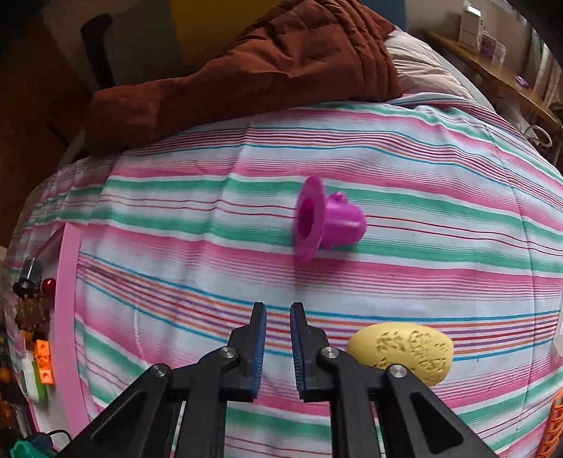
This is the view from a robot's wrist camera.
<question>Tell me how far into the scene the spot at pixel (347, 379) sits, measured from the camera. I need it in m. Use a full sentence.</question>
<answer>The camera sees the spot at pixel (347, 379) at a depth of 0.059 meters.</answer>
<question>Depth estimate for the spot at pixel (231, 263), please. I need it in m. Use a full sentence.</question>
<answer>The spot at pixel (231, 263) is at a depth of 0.167 meters.</answer>
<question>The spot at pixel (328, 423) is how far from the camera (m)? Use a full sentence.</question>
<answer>Along the camera's viewing axis, the spot at pixel (328, 423) is 0.103 meters out.</answer>
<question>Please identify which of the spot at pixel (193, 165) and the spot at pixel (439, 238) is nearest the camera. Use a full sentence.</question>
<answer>Between the spot at pixel (193, 165) and the spot at pixel (439, 238), the one closer to the camera is the spot at pixel (439, 238).</answer>
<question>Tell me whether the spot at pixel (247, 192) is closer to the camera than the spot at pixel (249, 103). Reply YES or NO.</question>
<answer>YES.</answer>
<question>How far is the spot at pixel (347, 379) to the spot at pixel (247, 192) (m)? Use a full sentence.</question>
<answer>As the crow flies, the spot at pixel (347, 379) to the spot at pixel (247, 192) is 0.168 meters.</answer>
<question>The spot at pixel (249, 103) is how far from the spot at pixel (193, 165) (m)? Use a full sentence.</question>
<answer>Measured in 3D, the distance from the spot at pixel (193, 165) to the spot at pixel (249, 103) is 0.099 meters.</answer>
